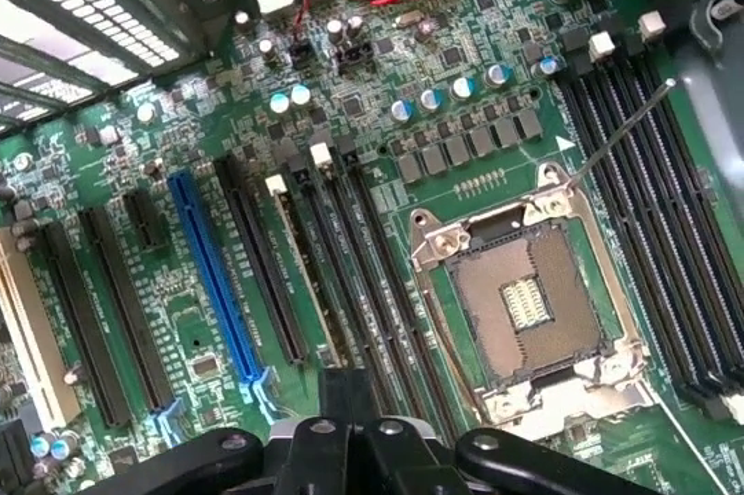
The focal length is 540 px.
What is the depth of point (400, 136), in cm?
22.6
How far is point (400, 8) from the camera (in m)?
0.23
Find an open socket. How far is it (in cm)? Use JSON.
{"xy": [538, 307], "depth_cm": 22.2}
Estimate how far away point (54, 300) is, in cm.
23.4
